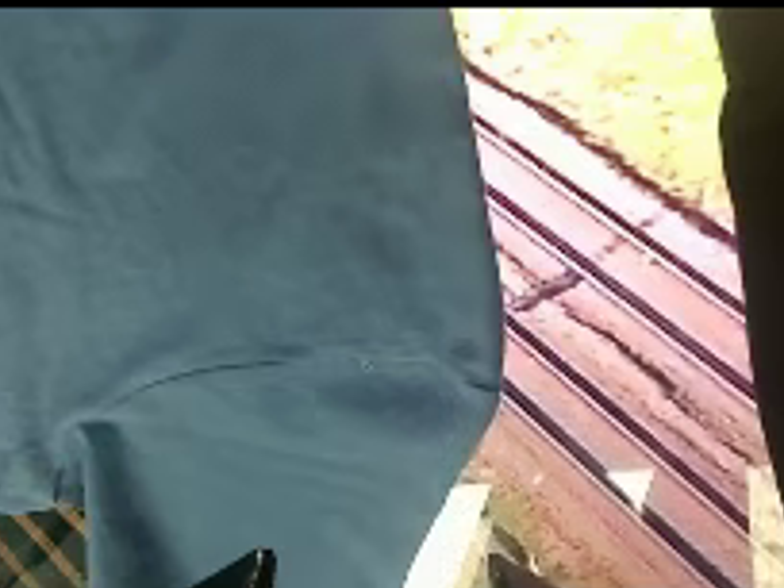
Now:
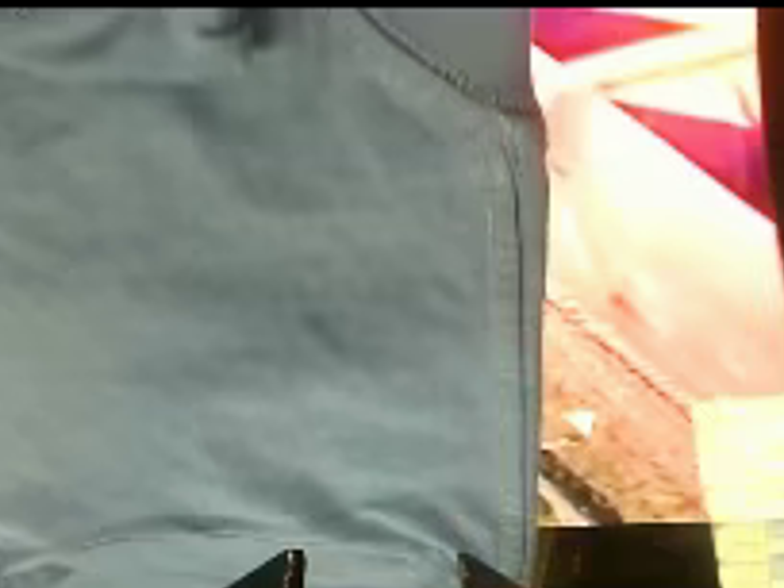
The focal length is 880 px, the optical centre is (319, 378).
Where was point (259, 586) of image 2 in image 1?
on the gripper
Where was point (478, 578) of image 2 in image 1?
on the gripper
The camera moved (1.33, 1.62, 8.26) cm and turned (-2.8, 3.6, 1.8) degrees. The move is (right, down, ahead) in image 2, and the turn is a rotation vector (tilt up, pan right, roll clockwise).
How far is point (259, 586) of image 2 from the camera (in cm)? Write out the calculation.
In image 1: it moves with the camera, so can't triangulate
Depth ≈ 16.8 cm
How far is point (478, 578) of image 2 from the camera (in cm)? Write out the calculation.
In image 1: it moves with the camera, so can't triangulate
Depth ≈ 17.4 cm
